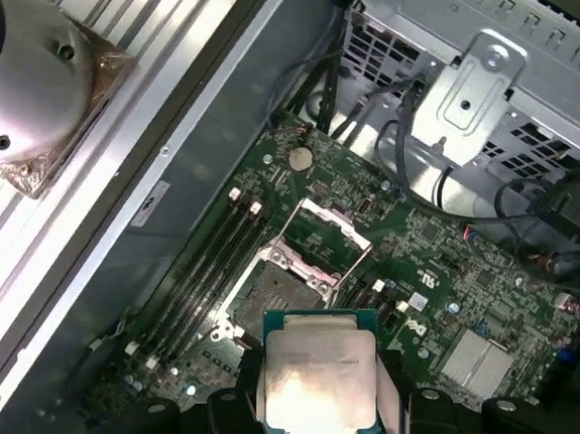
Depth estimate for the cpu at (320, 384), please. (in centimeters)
Around 15.4 cm

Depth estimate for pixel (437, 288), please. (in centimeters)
Around 32.5 cm

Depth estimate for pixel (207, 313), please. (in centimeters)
Around 33.0 cm

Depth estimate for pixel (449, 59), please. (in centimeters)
Around 25.6 cm

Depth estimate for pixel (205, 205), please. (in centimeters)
Around 32.7 cm

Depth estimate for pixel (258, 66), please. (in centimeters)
Around 24.3 cm

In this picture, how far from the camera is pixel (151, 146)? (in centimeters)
Around 18.9 cm

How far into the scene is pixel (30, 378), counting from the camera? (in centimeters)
Around 20.5 cm

